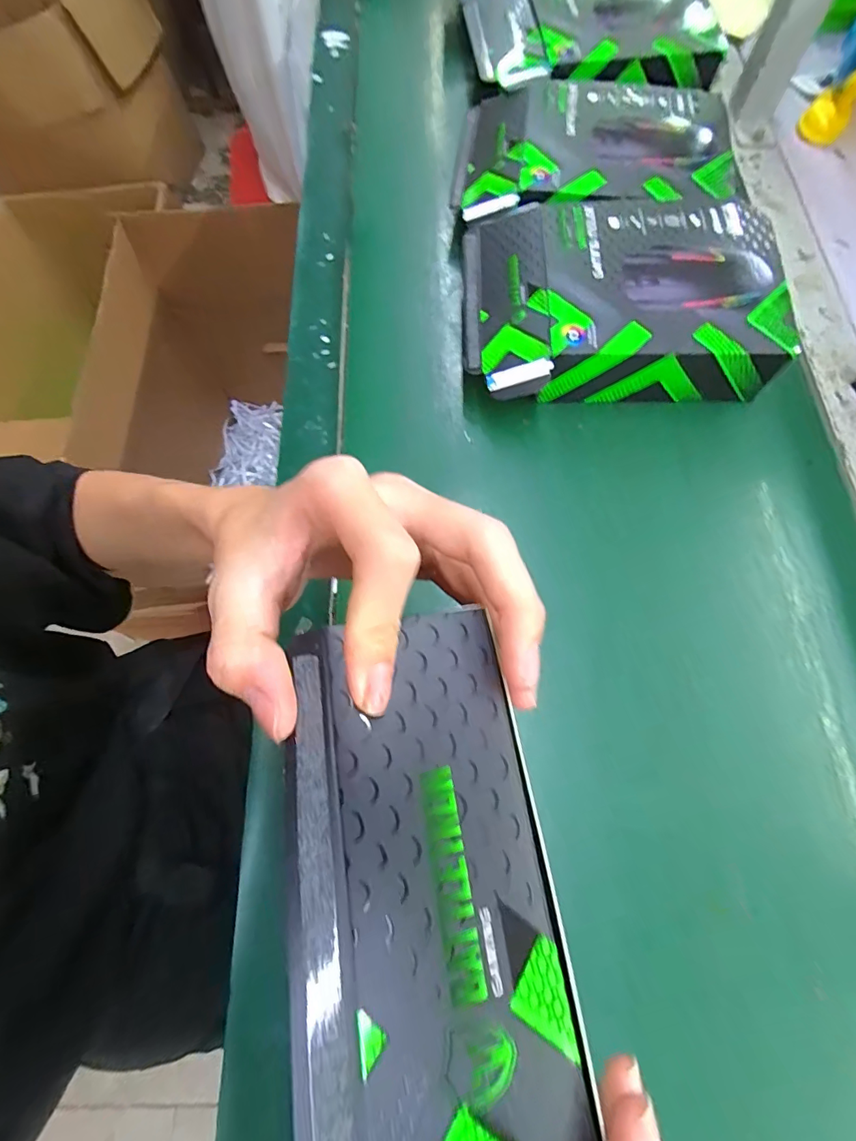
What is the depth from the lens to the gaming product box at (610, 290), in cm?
38.7
